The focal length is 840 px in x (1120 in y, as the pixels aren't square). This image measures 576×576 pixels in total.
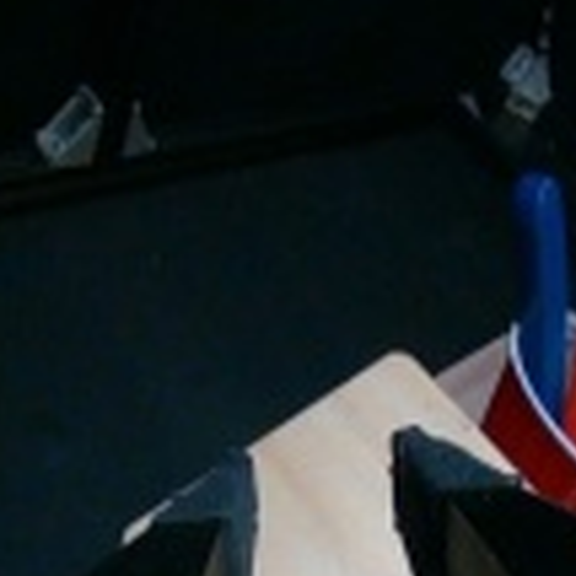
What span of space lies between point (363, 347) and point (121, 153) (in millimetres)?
167

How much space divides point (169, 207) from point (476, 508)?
420mm

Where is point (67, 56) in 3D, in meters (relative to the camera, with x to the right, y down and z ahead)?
(-0.117, -0.092, 0.452)

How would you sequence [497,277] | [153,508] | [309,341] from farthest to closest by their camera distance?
1. [497,277]
2. [309,341]
3. [153,508]

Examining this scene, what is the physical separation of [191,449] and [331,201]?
23.5 centimetres

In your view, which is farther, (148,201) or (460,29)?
(460,29)

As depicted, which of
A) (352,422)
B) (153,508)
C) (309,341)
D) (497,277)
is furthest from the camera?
(497,277)

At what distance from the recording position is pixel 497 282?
2.076ft

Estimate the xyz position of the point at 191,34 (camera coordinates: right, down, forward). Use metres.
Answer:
(-0.057, -0.113, 0.508)

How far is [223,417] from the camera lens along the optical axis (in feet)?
1.39

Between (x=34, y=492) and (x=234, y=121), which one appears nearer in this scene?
(x=34, y=492)

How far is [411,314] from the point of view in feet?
1.82

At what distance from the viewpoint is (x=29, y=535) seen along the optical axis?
1.102ft

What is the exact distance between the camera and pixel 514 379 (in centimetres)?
36.4

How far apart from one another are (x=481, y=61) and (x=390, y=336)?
1.164 feet

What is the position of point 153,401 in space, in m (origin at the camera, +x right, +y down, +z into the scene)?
(-0.065, 0.041, 0.410)

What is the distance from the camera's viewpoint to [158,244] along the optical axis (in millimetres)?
486

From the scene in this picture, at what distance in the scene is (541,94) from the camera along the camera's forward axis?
88.8 centimetres

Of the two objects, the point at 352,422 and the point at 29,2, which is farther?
the point at 29,2

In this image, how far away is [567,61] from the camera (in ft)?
2.88

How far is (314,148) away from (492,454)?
0.35m

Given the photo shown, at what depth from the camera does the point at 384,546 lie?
10.27 inches

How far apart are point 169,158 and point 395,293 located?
0.16 meters
